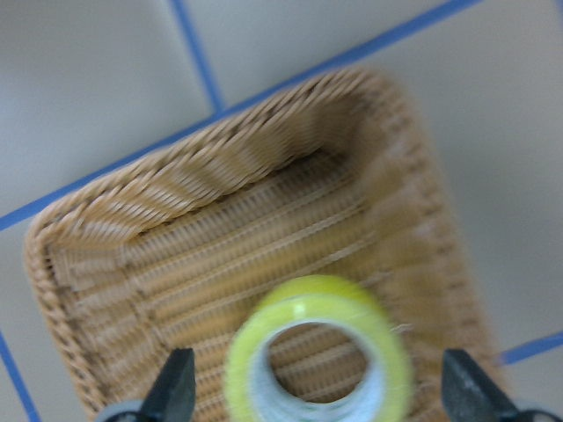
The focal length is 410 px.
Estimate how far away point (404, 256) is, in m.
0.261
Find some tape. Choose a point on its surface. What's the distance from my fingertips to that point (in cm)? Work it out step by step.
Where the fingertips would meet: at (315, 358), depth ≈ 16.0 cm
Tape: at (323, 299), depth ≈ 24.4 cm
Ahead = object depth − fingertip depth = 24.4 − 16.0 = 8.4 cm
Right of the fingertips ≈ 1.1 cm
Down from the fingertips ≈ -0.6 cm
Total distance = √(ahead² + right² + down²) = √(8.4² + 1.1² + (-0.6)²) = 8.5 cm
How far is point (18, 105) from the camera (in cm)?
31.2
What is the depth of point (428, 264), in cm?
23.8
